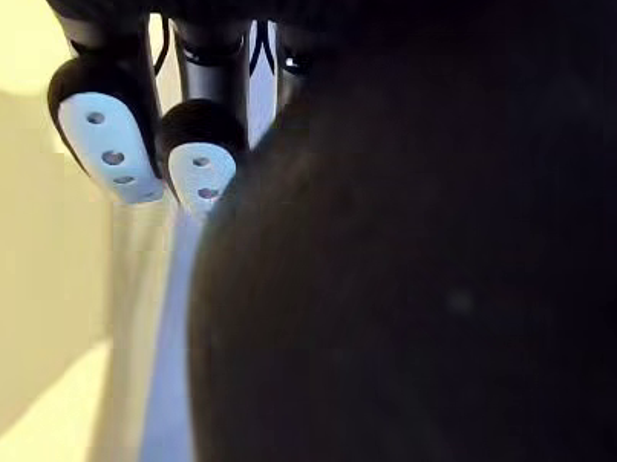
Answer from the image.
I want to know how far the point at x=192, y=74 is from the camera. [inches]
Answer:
Looks like 4 inches.
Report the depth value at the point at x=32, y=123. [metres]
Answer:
0.18 metres from the camera.
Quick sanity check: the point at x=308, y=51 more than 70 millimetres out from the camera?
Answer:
Yes
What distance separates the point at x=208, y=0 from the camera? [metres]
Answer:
That's 0.08 metres.
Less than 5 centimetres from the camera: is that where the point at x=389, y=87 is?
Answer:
No
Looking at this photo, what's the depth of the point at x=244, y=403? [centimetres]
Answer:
7 centimetres or so.
